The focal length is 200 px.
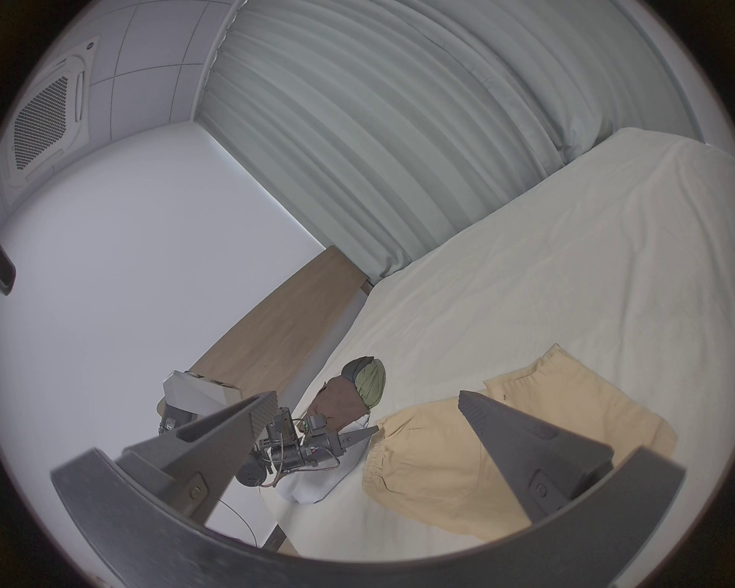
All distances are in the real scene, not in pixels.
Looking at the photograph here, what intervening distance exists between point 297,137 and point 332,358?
1412mm

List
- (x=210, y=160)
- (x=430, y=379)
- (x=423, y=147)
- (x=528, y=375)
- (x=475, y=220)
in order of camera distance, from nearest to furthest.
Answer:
(x=528, y=375)
(x=430, y=379)
(x=423, y=147)
(x=475, y=220)
(x=210, y=160)

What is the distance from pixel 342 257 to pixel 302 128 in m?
0.972

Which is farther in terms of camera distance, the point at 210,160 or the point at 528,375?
the point at 210,160

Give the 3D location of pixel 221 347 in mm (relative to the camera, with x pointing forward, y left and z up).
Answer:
(809, 703, -256)

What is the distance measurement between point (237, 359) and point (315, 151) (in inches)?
51.73

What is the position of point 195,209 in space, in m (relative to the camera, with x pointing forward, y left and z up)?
(1.015, 1.152, 0.575)

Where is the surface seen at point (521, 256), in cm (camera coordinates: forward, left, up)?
(49.9, -46.4, 11.5)

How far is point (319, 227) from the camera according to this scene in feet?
4.722

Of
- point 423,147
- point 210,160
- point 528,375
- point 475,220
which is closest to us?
point 528,375

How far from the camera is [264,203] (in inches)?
54.23

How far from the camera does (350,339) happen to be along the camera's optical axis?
104.0cm

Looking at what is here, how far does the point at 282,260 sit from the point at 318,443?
1214mm

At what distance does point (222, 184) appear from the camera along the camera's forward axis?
120.0 cm

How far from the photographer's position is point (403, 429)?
0.337 m

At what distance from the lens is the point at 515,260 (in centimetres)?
50.7

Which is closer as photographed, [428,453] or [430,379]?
[428,453]

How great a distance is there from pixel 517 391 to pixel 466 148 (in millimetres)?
1105

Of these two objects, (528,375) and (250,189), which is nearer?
(528,375)

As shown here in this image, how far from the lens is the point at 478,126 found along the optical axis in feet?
2.388

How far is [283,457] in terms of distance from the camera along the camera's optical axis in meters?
0.273

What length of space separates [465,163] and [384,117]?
0.502 metres

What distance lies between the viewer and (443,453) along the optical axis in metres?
0.255
